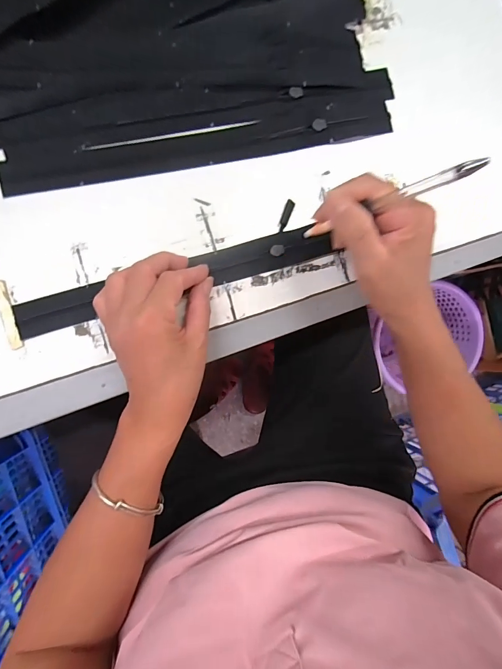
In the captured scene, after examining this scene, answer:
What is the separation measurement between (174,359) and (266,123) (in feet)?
0.77

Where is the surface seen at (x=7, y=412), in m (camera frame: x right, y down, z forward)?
(-0.211, 0.068, 0.305)

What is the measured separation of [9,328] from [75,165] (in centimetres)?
15.4

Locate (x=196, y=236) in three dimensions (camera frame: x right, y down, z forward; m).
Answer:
(-0.049, -0.089, 0.319)

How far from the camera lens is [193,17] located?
0.30 metres

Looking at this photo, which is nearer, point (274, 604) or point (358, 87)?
point (274, 604)

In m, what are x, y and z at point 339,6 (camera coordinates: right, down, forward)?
(0.083, -0.308, 0.332)

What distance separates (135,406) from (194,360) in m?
0.06

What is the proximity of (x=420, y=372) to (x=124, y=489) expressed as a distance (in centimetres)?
26.6

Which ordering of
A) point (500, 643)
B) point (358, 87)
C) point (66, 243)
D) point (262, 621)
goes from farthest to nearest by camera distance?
point (358, 87) > point (66, 243) > point (262, 621) > point (500, 643)

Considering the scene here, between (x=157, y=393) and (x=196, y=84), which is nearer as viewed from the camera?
(x=157, y=393)

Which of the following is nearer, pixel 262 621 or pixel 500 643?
pixel 500 643

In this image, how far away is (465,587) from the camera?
0.21m

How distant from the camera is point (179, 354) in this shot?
26.1cm

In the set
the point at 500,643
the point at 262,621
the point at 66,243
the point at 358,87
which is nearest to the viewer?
the point at 500,643

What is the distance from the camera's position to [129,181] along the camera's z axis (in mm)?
318

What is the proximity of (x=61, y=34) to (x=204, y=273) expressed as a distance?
0.739 feet

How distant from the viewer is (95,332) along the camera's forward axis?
30.7cm

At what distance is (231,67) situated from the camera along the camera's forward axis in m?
0.31

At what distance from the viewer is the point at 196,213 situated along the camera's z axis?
1.048 feet

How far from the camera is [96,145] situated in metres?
0.31

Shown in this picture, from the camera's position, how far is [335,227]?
25.8 centimetres

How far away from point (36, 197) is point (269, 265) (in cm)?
21.2
